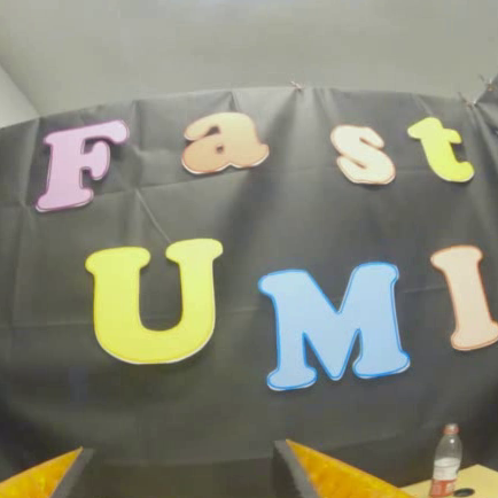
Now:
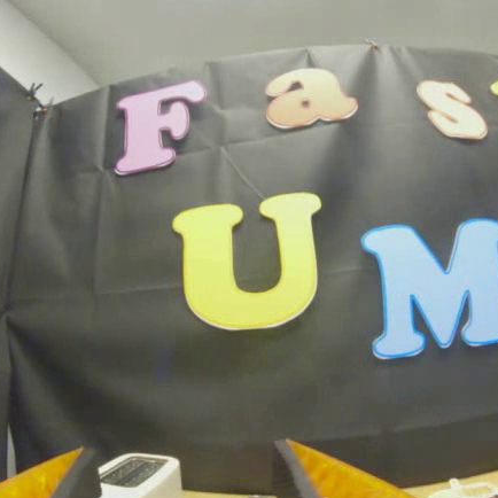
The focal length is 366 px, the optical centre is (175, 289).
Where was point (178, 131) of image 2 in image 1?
[98, 171]
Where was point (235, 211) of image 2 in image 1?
[143, 254]
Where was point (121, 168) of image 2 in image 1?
[41, 205]
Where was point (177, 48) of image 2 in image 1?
[114, 77]
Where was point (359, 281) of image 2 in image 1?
[256, 321]
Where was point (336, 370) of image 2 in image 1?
[233, 400]
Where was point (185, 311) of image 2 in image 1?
[94, 345]
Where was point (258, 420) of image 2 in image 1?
[162, 444]
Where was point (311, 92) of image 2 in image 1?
[227, 137]
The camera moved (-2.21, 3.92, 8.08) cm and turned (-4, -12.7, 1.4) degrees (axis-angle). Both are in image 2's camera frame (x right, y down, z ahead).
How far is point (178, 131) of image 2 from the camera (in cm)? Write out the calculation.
Match in image 1: (98, 171)
Lens distortion: too large to triangulate
Depth by eye ≈ 100.6 cm
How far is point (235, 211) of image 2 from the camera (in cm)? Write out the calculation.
Match in image 1: (143, 254)
Lens distortion: too large to triangulate
Depth by eye ≈ 88.1 cm
